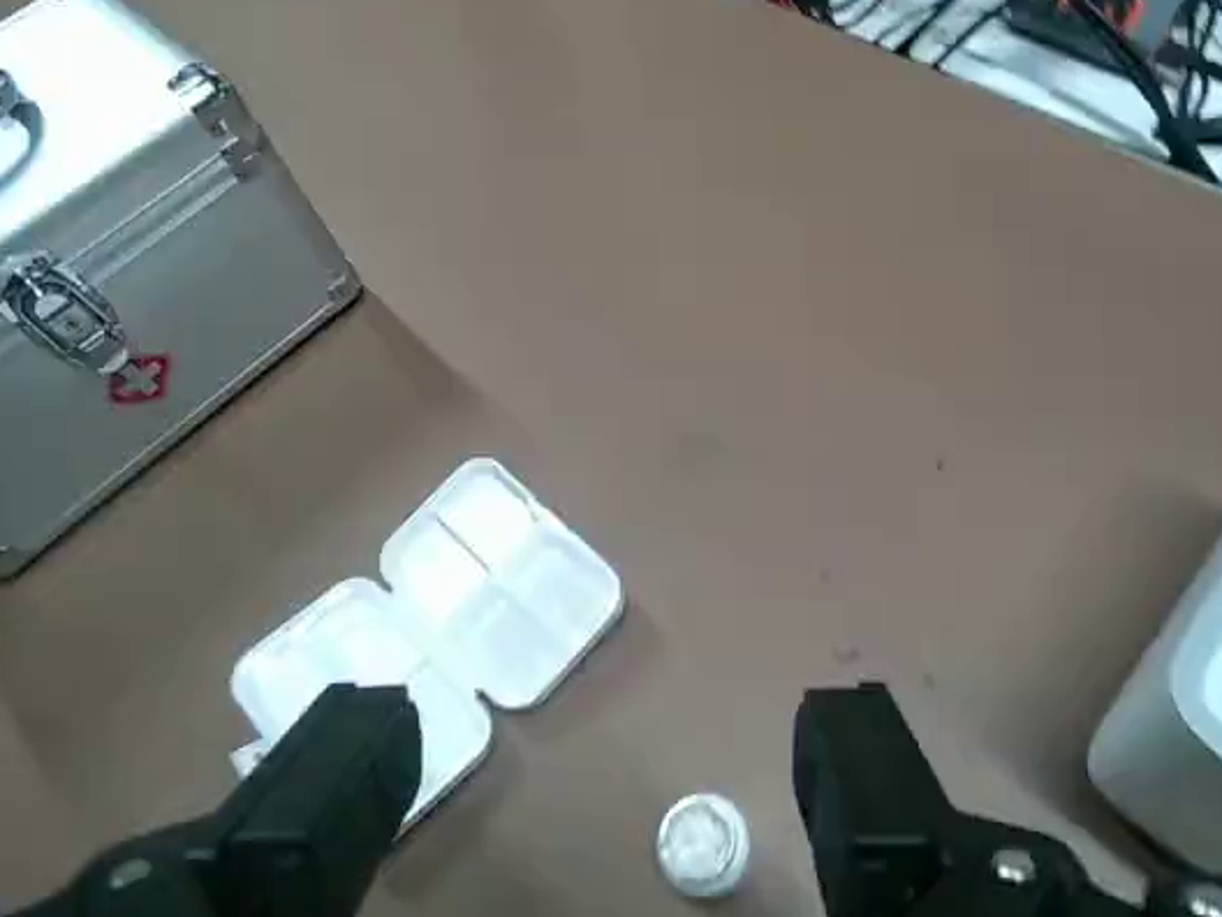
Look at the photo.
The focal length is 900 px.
Find the distance between the medicine box at column 433, row 635 and the bottle at column 700, row 841.
(A) 6 inches
(B) 3 inches
(C) 4 inches
(D) 9 inches

A

Would a 2 inches slot accommodate the bottle widthwise?
(A) Yes
(B) No

A

The medicine box and the bottle: which one is nearer to the camera?
(A) the bottle
(B) the medicine box

A

